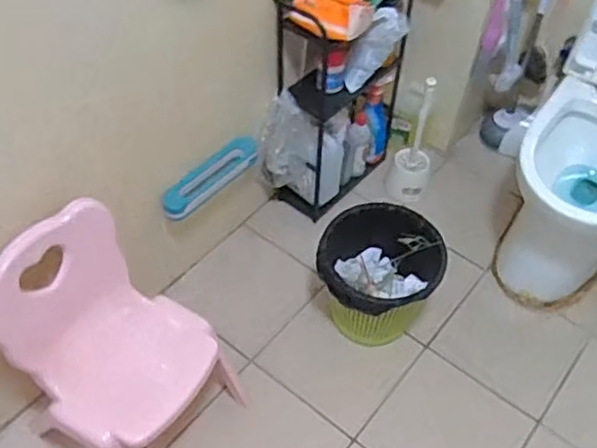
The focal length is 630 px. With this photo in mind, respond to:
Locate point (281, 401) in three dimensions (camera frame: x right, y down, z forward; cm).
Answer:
(-3.9, 40.2, 140.7)

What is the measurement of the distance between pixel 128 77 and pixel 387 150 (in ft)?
2.882

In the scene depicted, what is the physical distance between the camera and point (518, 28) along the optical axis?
1.780 meters

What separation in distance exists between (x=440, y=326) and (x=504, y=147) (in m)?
0.691

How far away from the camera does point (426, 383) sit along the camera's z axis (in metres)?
1.499

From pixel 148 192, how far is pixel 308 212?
1.736ft

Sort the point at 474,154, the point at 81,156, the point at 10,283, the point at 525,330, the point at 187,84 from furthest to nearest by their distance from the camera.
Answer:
the point at 474,154
the point at 525,330
the point at 187,84
the point at 81,156
the point at 10,283

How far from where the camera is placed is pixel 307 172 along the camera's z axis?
1.660m

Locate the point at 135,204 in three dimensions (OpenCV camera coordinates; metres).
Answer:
(-0.352, -0.041, 1.368)

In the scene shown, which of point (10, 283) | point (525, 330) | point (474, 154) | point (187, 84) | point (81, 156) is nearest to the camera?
point (10, 283)

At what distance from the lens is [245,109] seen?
1531 millimetres

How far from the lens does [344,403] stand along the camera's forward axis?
4.726 ft

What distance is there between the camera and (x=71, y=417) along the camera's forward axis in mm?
1133

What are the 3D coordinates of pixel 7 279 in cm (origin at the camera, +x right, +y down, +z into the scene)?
(-48.4, 9.3, 105.1)

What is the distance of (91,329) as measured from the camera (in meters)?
1.177

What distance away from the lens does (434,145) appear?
1.843m

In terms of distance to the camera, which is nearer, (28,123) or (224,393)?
(28,123)

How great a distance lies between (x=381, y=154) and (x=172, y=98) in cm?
72.6

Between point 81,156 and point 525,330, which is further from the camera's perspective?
point 525,330

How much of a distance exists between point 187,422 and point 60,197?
550mm

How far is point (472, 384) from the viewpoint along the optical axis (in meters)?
1.497

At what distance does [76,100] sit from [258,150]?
521 millimetres
